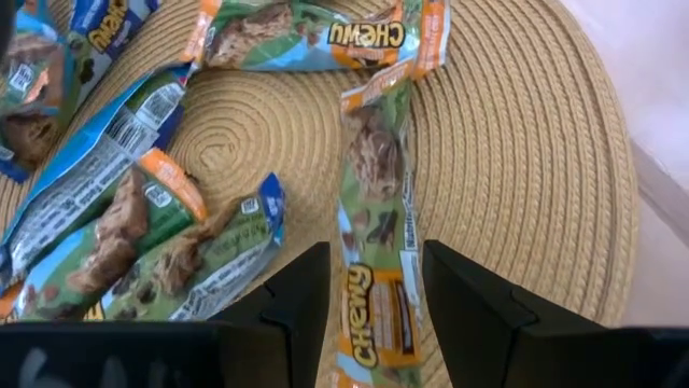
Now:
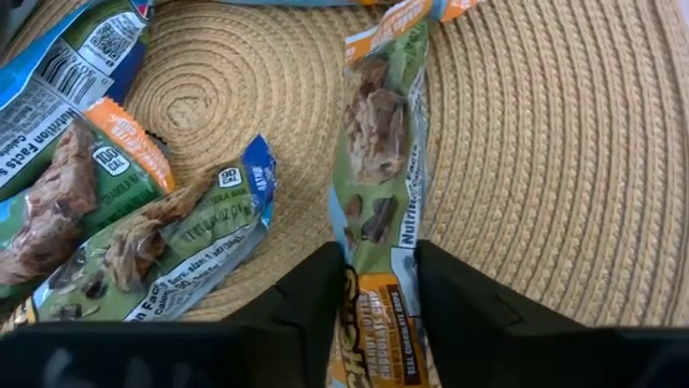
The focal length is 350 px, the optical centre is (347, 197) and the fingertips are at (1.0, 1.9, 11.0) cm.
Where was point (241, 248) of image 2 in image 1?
[258, 261]
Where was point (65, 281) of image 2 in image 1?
[124, 290]
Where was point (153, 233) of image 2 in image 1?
[192, 249]
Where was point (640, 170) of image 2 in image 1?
[576, 188]
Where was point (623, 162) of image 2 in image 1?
[563, 182]
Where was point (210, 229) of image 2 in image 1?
[235, 245]
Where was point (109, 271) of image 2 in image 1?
[157, 281]
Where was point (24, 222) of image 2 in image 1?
[94, 245]
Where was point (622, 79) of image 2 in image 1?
[559, 117]
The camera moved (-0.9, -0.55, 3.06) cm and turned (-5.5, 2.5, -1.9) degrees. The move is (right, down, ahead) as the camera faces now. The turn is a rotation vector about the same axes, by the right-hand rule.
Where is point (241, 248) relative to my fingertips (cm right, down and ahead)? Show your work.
Match in image 1: (258, 261)
Lens distortion: small
Corrected for the turn = (258, 261) rotated by (5.5, -2.5, 1.9) degrees = (241, 224)
Disparity in y = 224 - 248 = -24 px
Pixels from centre = 224 - 197 = 27 px
Depth = (focal length * move down - pixels from centre * move ahead) / disparity = (350 * (-0.55) - 27 * 3.06) / (-24) = (-192.5 - 82.62) / (-24) = -275.12 / (-24) = 11.5 cm
Right of the camera = (x - centre x) * depth / focal length = (241 - 347) * 11.5 / 350 = -3.5 cm
Down from the camera = (y - centre y) * depth / focal length = (248 - 197) * 11.5 / 350 = 1.7 cm
Offset = (right, down, depth) - fingertips = (-3.5, 1.7, 11.5) - (1.0, 1.9, 11.0) = (-4.5, -0.2, 0.5) cm
Would closing now pinch that exact spot? maybe
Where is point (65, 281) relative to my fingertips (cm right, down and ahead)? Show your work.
Match in image 1: (124, 290)
Lens distortion: small
Corrected for the turn = (124, 290) rotated by (5.5, -2.5, 1.9) degrees = (104, 249)
Disparity in x = 104 - 65 = 39 px
Pixels from centre = 104 - 347 = -243 px
Depth = (focal length * move right - pixels from centre * move ahead) / disparity = (350 * (-0.9) - (-243) * 3.06) / 39 = (-315 - (-743.58)) / 39 = 428.58 / 39 = 11.0 cm
Right of the camera = (x - centre x) * depth / focal length = (65 - 347) * 11.0 / 350 = -8.9 cm
Down from the camera = (y - centre y) * depth / focal length = (281 - 197) * 11.0 / 350 = 2.6 cm
Offset = (right, down, depth) - fingertips = (-8.9, 2.6, 11.0) - (1.0, 1.9, 11.0) = (-9.9, 0.7, 0.0) cm
Would closing now pinch that exact spot? no
